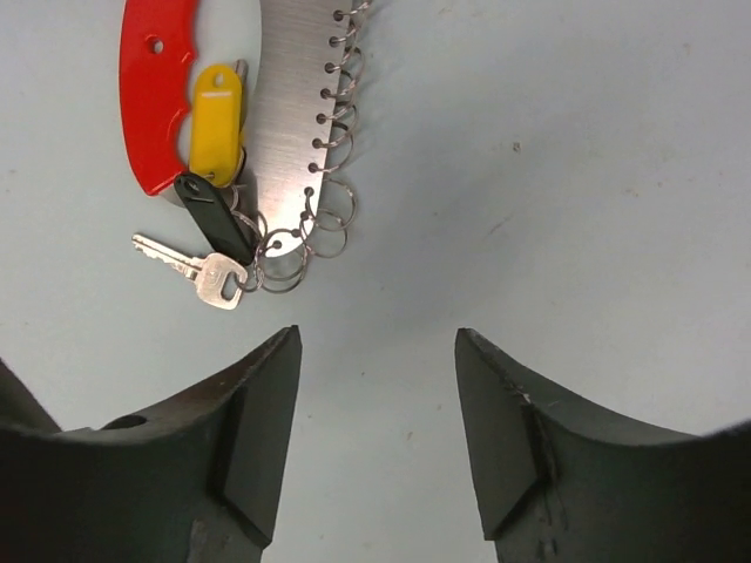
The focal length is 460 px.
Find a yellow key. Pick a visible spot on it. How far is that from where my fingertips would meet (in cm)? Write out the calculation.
Where the fingertips would meet: at (377, 336), depth ≈ 14.9 cm
Yellow key: at (217, 93), depth ≈ 18.4 cm
Ahead = object depth - fingertip depth = 18.4 - 14.9 = 3.5 cm
Right of the fingertips ≈ -6.5 cm
Down from the fingertips ≈ -9.4 cm
Distance = √(ahead² + right² + down²) = √(3.5² + (-6.5)² + (-9.4)²) = 12.0 cm
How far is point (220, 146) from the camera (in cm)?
18.7
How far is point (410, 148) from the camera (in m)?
0.200
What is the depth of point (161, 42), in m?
0.183
